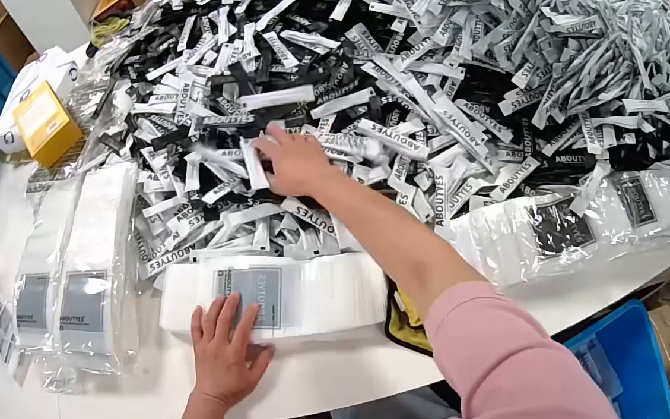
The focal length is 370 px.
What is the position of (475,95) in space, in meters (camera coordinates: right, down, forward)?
(0.268, -0.213, 0.629)

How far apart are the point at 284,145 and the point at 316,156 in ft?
0.20

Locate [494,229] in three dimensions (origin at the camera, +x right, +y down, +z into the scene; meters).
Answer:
(0.230, 0.028, 0.489)

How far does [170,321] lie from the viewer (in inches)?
18.56

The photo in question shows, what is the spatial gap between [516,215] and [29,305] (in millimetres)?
794

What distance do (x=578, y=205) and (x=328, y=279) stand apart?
380mm

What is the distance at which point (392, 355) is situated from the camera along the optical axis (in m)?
0.48

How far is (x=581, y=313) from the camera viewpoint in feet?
1.48

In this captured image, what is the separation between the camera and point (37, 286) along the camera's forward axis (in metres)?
0.45

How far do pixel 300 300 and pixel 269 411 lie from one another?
6.40 inches

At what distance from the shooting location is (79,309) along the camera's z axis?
16.94 inches

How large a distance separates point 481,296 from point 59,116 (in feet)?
2.74

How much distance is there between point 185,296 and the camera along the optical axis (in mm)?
487

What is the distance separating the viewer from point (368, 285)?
1.555 feet

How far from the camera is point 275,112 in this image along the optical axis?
0.60m

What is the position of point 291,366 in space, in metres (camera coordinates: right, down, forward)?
(-0.058, 0.219, 0.471)

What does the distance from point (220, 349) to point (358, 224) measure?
23.6 centimetres

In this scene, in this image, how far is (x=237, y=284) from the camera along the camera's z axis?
49.3 centimetres
